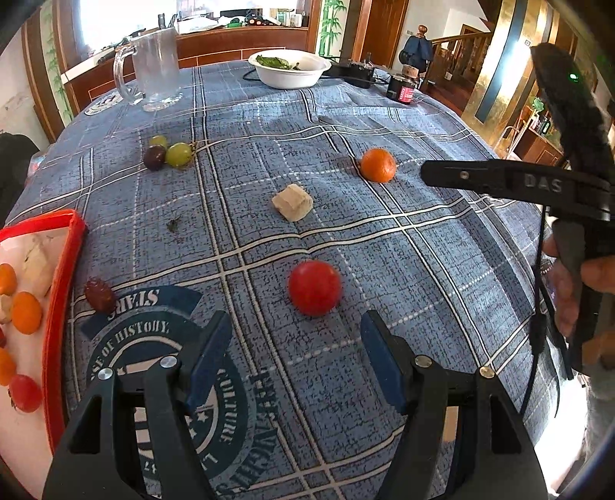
In the real world, how wide is the red tomato @ [314, 287]? Report lengths in centimetres. Tell me briefly. My estimate is 3.3 centimeters.
Tell me the distance between the camera and the dark red fruit @ [99, 295]. Report lengths in centimetres. Tell me briefly. Roughly 12.1 centimeters.
Quick check: the pale chunk @ [291, 201] wider than 1.1 centimeters? (Y/N) Y
How far is the pale chunk @ [291, 201] away from the red tomato @ [314, 287]? Report lengths in centimetres. Tell me briefly. It comes to 7.3 centimeters.
